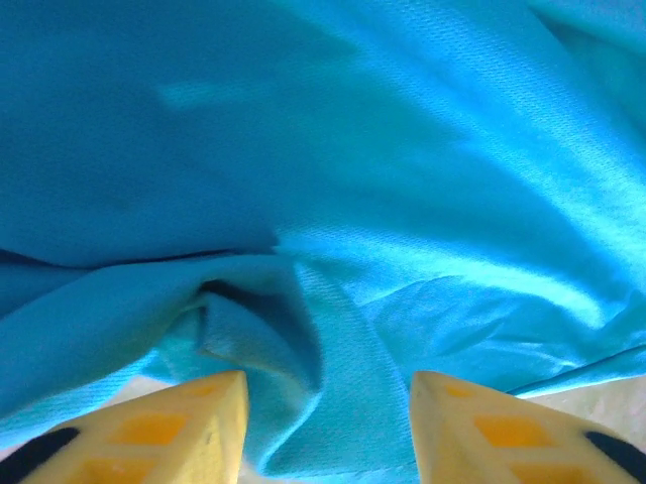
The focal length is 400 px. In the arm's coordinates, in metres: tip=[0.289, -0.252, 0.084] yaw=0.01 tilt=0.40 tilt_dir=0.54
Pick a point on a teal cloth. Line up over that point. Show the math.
Teal cloth: at (328, 199)
Where the gripper would land: (294, 309)
Offset right in the picture ≈ 0.020 m
Offset up in the picture ≈ 0.028 m
Picture right, in the arm's axes = (cos(yaw), sin(yaw)) = (cos(0.01), sin(0.01)) = (1.000, 0.010)
Picture up, in the arm's axes = (-sin(yaw), cos(yaw)) = (-0.010, 1.000)
Move = offset right * picture right + offset up * picture up = 0.020 * (1.000, 0.010) + 0.028 * (-0.010, 1.000) = (0.020, 0.028) m
New position = tip + move = (0.289, -0.252) + (0.020, 0.028) = (0.309, -0.224) m
Length of the move = sqrt(0.020^2 + 0.028^2) = 0.034 m
Lined up before the move (within 0.02 m)? 0.034 >= 0.02, so no
